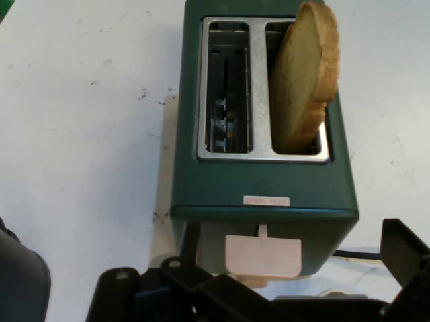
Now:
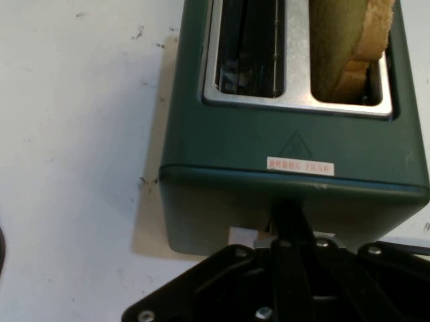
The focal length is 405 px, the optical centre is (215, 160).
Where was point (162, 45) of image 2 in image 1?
[163, 103]
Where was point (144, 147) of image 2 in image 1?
[153, 189]
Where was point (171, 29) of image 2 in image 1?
[169, 89]
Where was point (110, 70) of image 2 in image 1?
[122, 126]
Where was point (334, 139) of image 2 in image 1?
[290, 180]
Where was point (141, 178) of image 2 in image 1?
[154, 213]
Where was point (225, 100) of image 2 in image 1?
[212, 157]
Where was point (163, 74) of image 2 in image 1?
[165, 127]
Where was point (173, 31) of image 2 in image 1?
[171, 91]
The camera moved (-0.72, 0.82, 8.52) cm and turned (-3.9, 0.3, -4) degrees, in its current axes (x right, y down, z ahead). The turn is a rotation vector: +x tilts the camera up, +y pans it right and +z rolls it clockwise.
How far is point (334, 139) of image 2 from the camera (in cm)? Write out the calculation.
In image 1: (290, 180)
Lens distortion: small
Corrected for the turn = (290, 180) rotated by (3.9, -0.3, 4) degrees = (287, 158)
Parallax in x = 287 - 334 = -47 px
Pixels from centre = 287 - 215 = 72 px
Depth = (focal length * move right - pixels from centre * move ahead) / parallax = (405 * (-0.72) - 72 * 8.52) / (-47) = (-291.6 - 613.44) / (-47) = -905.04 / (-47) = 19.3 cm
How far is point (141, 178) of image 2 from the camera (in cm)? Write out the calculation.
In image 1: (154, 213)
Lens distortion: small
Corrected for the turn = (154, 213) rotated by (3.9, -0.3, 4) degrees = (150, 181)
Parallax in x = 150 - 141 = 9 px, too small to triangulate
Depth by eye: about 36.3 cm
